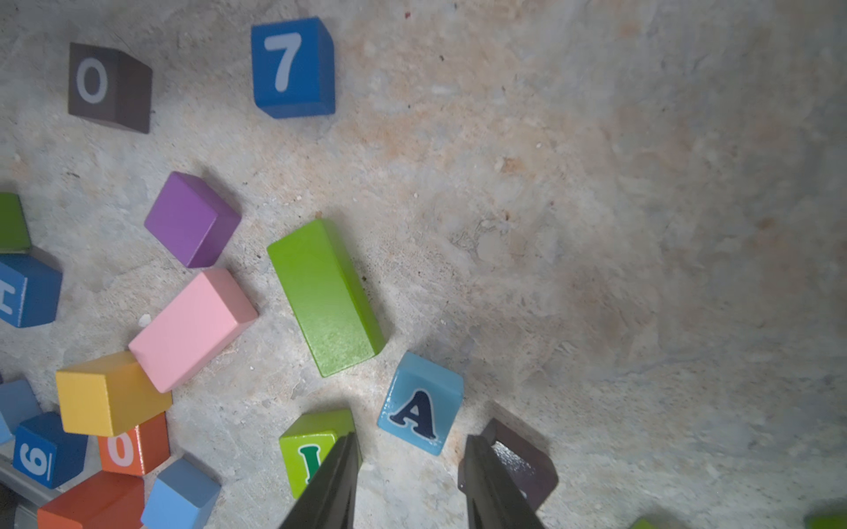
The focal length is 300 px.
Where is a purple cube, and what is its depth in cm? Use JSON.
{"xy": [192, 221], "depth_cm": 14.0}
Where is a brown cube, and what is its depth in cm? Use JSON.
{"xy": [110, 81], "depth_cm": 14.1}
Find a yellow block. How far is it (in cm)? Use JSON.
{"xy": [110, 397], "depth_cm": 14.2}
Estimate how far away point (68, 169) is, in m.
0.169
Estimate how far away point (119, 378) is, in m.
0.146
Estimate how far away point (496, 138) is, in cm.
12.6
